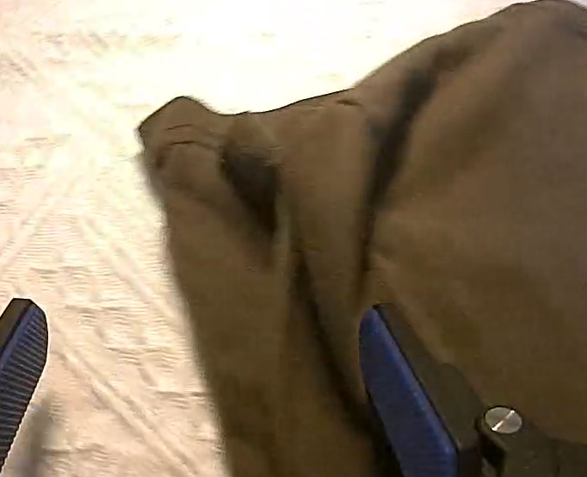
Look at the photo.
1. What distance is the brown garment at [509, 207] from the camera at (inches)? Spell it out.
Seven inches.
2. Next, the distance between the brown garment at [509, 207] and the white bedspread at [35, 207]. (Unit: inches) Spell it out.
Six inches.
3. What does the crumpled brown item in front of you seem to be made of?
Fabric
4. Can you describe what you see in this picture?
A crumpled piece of brown cloth lies on a pale, textured surface, with the blue and black fingers of a gripper at the lower edge.
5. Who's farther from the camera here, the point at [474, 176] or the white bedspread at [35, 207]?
The point at [474, 176].
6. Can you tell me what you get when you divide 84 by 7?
12
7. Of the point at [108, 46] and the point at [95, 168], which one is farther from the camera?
The point at [108, 46].
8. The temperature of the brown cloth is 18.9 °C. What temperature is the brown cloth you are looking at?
18.9 °C
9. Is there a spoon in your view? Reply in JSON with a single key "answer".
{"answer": "no"}
